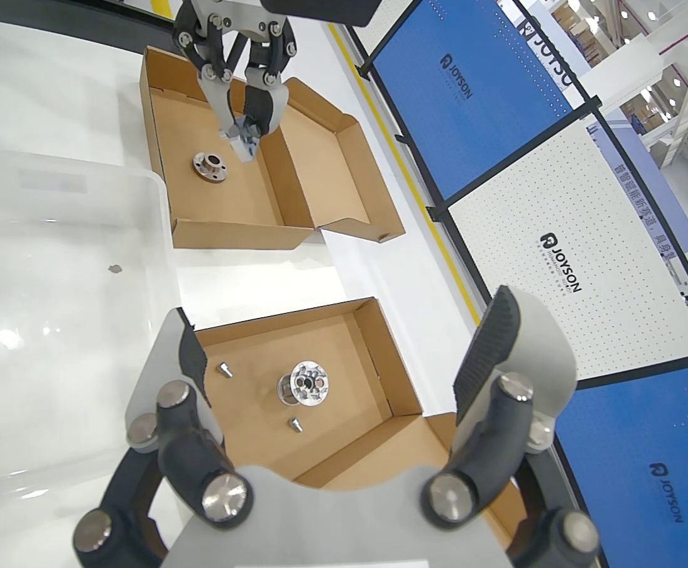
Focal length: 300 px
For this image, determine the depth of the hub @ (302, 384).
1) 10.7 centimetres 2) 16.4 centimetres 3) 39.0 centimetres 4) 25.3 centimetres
3)
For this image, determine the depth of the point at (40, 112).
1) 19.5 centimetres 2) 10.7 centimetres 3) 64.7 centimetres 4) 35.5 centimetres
4)
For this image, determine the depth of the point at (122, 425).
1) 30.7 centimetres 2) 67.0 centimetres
1)
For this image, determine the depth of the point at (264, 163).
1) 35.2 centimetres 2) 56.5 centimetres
2)
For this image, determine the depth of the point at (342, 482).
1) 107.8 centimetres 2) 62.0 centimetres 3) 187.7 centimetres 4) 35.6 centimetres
4)
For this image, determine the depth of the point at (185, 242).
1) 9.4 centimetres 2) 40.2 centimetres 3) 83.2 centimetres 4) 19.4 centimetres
2)
